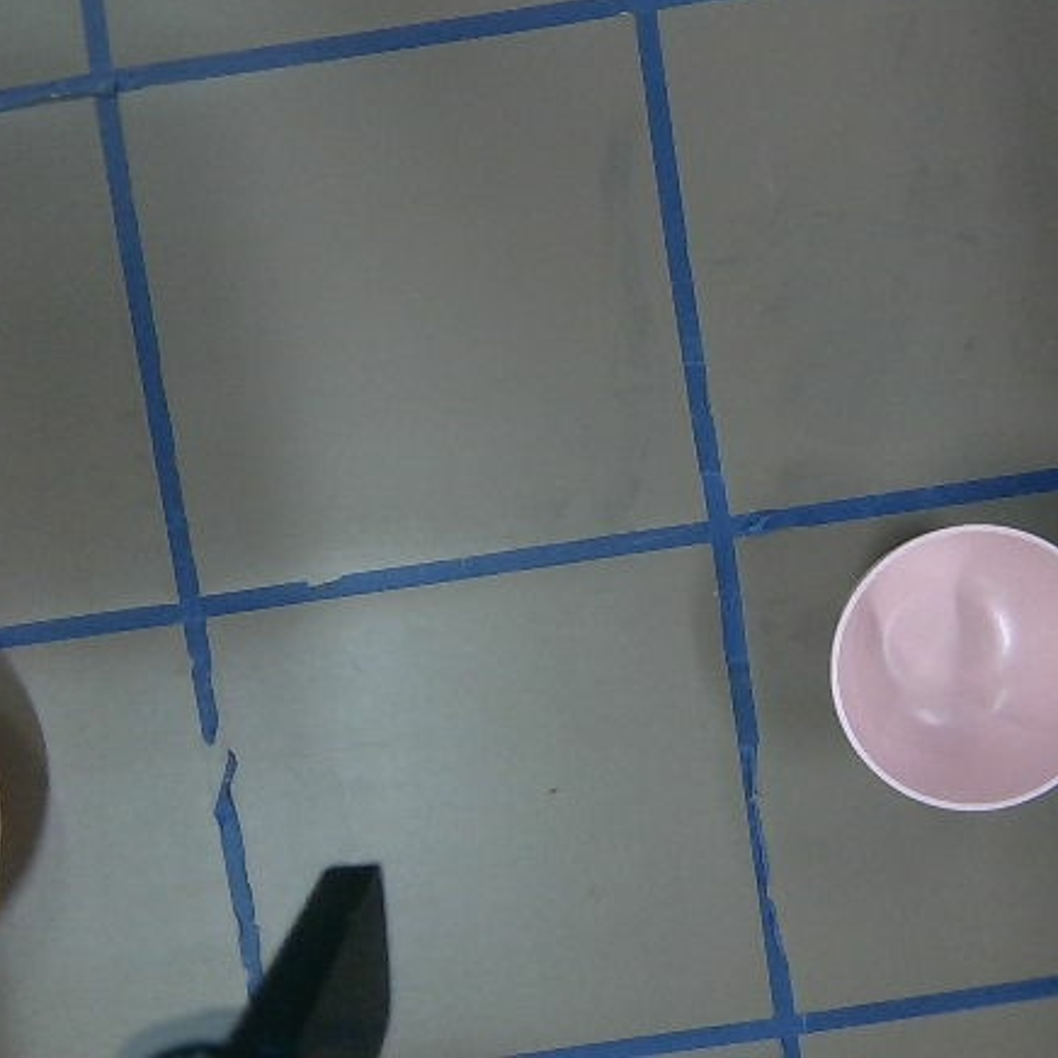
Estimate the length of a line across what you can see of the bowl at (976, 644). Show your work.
True size ≈ 12.1 cm
Edges: (976, 525), (976, 809)
Size in the image = 809 - 525 = 284 px
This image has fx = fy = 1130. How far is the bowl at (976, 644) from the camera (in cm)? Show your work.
Distance from the camera = focal length · true size / size in the image = 1130 · 12.1 / 284 = 48.1 cm
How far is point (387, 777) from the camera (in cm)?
51.6
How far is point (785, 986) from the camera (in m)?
0.524
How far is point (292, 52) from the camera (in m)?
0.494
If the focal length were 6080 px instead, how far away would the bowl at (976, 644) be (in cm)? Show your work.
Distance from the camera = focal length · true size / size in the image = 6080 · 12.1 / 284 = 259.0 cm
